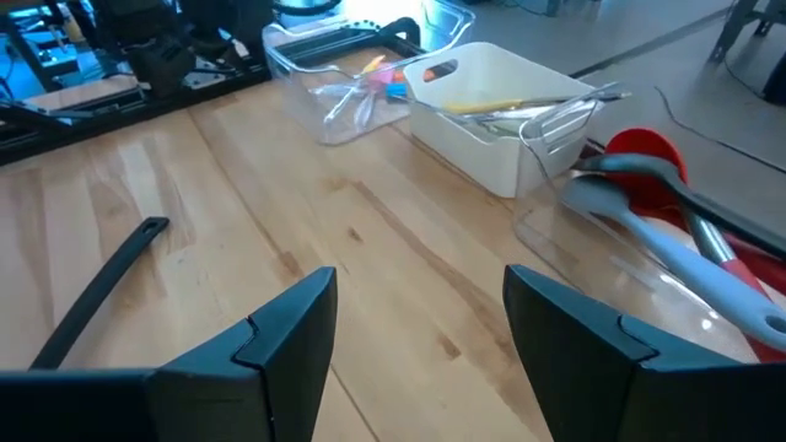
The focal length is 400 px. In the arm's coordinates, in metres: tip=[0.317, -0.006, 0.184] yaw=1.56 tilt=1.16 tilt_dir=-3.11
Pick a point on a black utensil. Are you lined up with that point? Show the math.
Black utensil: at (623, 163)
Where the gripper would land if lowered straight down: below the picture
Offset right in the picture: about 0.177 m
Offset up in the picture: about 0.211 m
Picture right, in the arm's axes = (cos(yaw), sin(yaw)) = (cos(1.56), sin(1.56)) = (0.011, 1.000)
Picture up, in the arm's axes = (-sin(yaw), cos(yaw)) = (-1.000, 0.011)
Move = offset right * picture right + offset up * picture up = 0.177 * (0.011, 1.000) + 0.211 * (-1.000, 0.011) = (-0.209, 0.179) m
New position = tip + move = (0.317, -0.006) + (-0.209, 0.179) = (0.108, 0.173) m
Length of the move = sqrt((-0.209)^2 + 0.179^2) = 0.275 m
Lined up (within 0.02 m)? 0.275 >= 0.02, so no
